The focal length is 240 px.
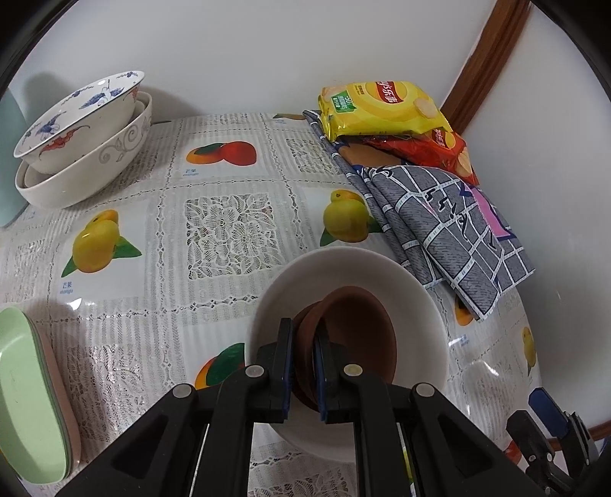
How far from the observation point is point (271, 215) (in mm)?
211

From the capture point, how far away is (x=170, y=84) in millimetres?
224

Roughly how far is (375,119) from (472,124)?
35.9 cm

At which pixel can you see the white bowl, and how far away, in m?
(424, 306), 0.137 m

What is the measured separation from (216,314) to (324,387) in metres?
0.112

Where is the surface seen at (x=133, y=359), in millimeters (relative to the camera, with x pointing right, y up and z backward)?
(-119, -67, -125)

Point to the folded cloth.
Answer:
(451, 225)

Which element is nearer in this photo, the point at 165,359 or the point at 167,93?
the point at 165,359

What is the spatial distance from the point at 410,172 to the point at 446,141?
16.1cm

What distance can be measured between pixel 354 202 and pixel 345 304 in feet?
0.481

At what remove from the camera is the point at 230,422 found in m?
0.052

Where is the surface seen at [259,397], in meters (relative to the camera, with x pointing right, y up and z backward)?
(-0.014, -0.044, -0.069)

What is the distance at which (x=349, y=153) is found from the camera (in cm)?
27.7

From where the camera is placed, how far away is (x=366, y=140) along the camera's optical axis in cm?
29.8

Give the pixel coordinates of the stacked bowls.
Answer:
(84,153)

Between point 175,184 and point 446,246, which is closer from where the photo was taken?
point 446,246

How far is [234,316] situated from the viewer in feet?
0.530

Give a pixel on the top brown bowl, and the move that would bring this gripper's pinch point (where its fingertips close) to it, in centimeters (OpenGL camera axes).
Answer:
[359, 329], offset (3.4, -0.2, 0.1)

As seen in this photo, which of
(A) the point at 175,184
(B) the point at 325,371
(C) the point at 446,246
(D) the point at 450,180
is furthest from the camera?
(D) the point at 450,180

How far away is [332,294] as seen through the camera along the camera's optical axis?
4.58 inches

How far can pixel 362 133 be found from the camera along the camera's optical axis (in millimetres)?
270
